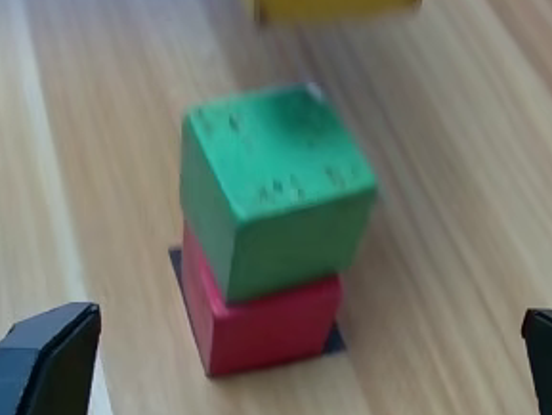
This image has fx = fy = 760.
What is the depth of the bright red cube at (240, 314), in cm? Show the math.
True span ≈ 5.0 cm
Opposite edges: (182, 294), (326, 345)
Apparent span = √((326 − 182)² + (345 − 294)²) = 153 px
Distance = focal length × true span / apparent span = 760 × 5.0 / 153 = 24.8 cm
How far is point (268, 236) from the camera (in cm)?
19.4
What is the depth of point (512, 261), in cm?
28.7
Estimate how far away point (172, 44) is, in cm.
33.3
